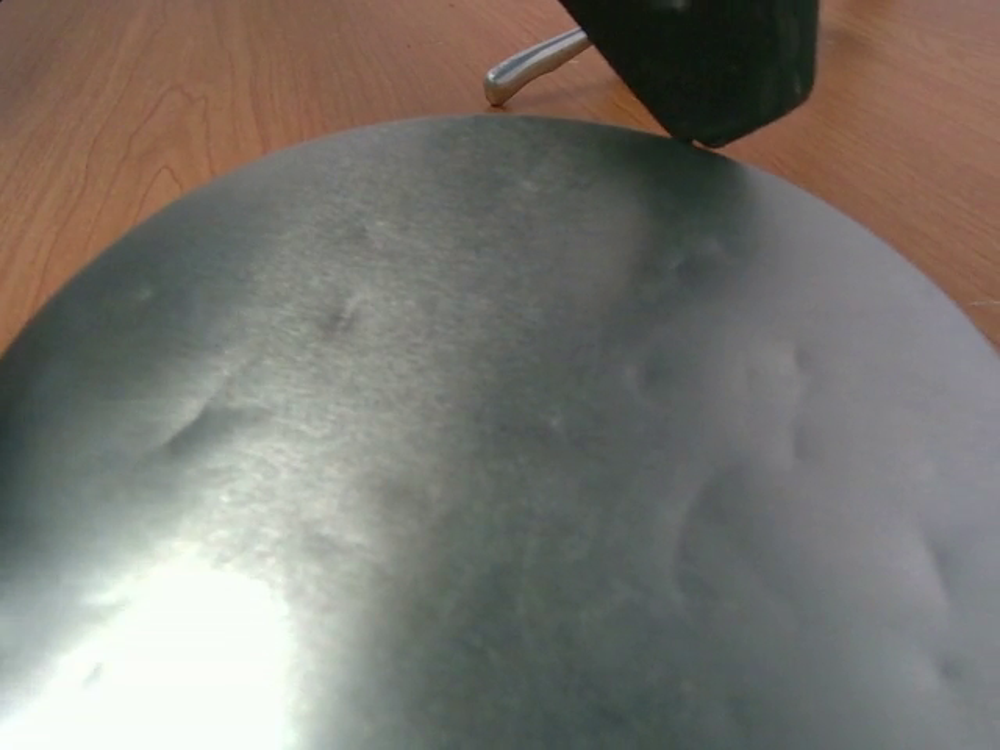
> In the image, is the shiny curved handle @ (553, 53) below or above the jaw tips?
above
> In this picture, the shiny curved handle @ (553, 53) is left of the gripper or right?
right
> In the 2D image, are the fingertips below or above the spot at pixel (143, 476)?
below
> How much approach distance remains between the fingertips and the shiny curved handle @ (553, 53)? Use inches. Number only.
8.7
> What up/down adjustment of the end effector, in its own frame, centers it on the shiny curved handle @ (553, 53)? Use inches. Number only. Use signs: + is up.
3.2
